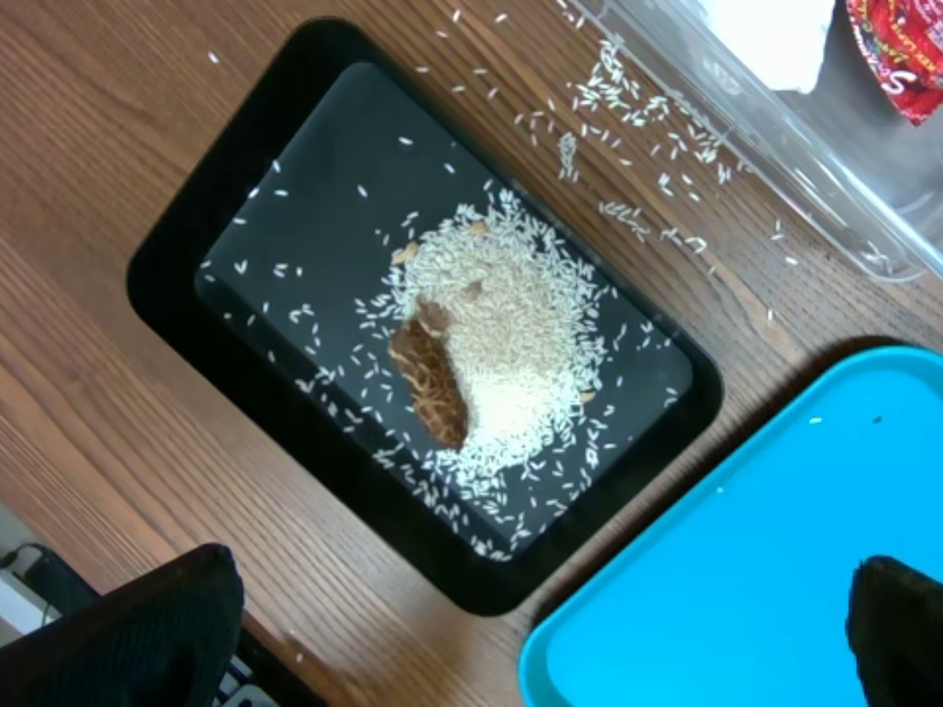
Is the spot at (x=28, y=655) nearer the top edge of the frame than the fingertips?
No.
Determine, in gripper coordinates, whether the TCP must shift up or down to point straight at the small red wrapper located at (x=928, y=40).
It's up.
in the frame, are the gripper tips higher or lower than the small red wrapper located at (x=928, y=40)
The gripper tips are lower in the frame.
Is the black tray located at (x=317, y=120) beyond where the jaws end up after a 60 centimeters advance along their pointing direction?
no
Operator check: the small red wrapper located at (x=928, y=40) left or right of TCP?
Should be right.
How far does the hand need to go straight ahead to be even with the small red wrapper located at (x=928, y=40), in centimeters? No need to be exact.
24 centimeters or so.
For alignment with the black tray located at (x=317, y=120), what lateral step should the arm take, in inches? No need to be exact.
Roughly 5 inches to the left.
